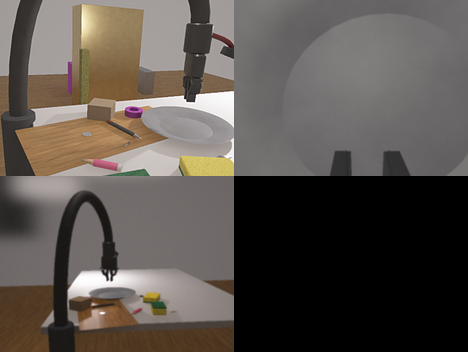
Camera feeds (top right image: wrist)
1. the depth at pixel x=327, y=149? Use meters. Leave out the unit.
0.233
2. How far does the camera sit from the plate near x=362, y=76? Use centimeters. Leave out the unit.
21.3
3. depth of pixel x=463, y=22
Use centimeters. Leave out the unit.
19.8
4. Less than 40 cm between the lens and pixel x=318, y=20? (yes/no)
yes
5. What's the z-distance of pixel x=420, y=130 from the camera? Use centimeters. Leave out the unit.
22.8
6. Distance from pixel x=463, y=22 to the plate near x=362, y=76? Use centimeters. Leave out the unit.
7.6
